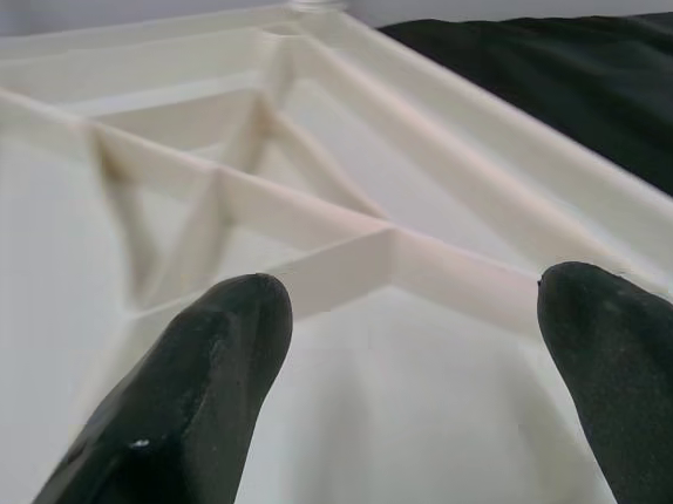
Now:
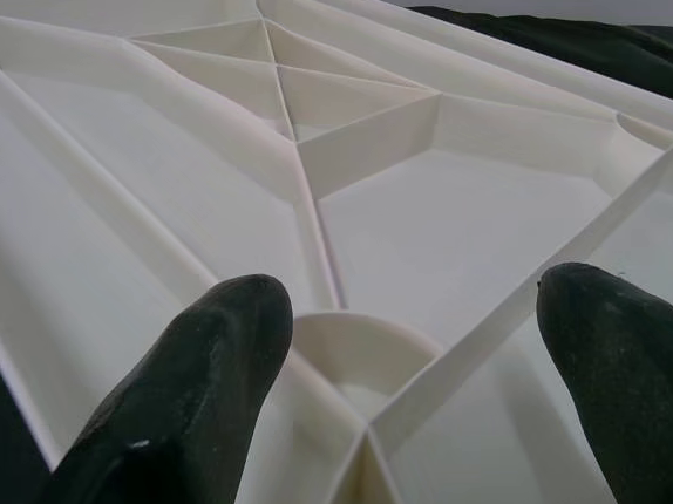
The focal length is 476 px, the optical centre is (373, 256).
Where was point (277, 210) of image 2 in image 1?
[327, 337]
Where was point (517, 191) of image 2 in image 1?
hidden
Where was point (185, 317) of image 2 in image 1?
on the gripper
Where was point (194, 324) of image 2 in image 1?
on the gripper
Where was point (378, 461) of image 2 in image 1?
out of view
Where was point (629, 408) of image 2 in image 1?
on the gripper
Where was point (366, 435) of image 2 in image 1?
out of view
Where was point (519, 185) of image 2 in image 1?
hidden
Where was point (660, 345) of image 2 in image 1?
on the gripper
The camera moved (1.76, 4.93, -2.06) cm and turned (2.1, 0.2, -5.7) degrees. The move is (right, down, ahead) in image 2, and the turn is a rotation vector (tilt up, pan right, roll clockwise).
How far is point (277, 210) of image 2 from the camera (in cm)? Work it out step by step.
In image 1: (327, 337)
Lens distortion: small
Corrected for the turn = (327, 337) rotated by (-2.1, -0.2, 5.7) degrees = (316, 350)
Parallax in y = 350 - 210 = 140 px
Pixels from centre = 350 - 256 = 94 px
Depth = (focal length * move down - pixels from centre * move ahead) / parallax = (476 * 4.93 - 94 * (-2.06)) / 140 = (2346.68 - (-193.64)) / 140 = 2540.32 / 140 = 18.1 cm
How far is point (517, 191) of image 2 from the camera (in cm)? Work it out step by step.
In image 1: hidden, so can't triangulate
Depth ≈ 20.4 cm
